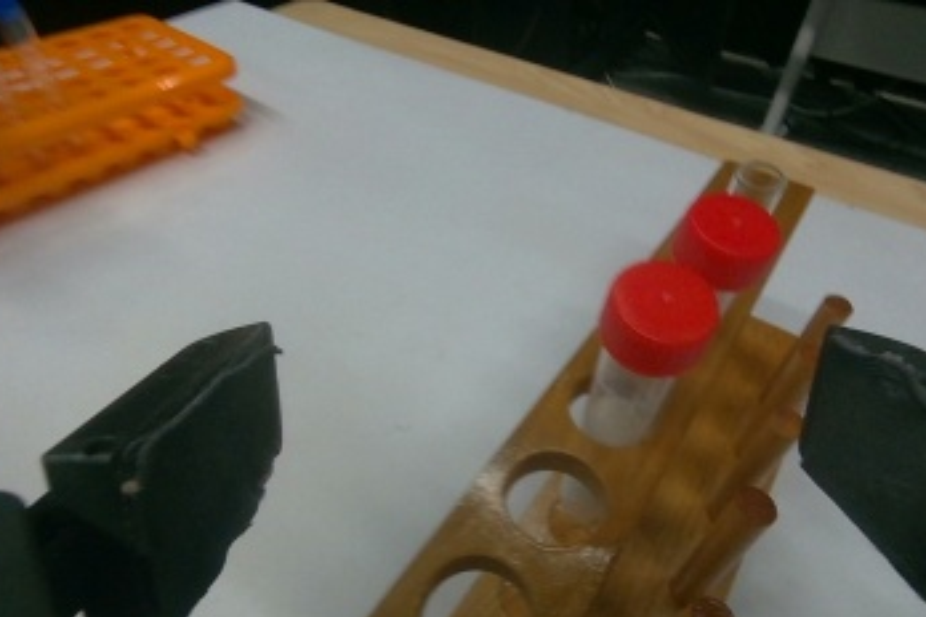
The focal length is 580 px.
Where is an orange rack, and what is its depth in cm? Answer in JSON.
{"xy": [25, 139], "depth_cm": 31.2}
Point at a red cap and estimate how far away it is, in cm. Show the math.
Position in the image: (658, 317)
Endpoints: (641, 374), (676, 268)
Span in pixels = √((676 − 641)² + (374 − 268)²) = 112 px
Physical span ≈ 2.1 cm
Distance = focal length × physical span / span in pixels = 580 × 2.1 / 112 = 10.9 cm
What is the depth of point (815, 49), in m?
1.451
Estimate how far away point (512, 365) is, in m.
0.263
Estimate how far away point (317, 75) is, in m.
0.472
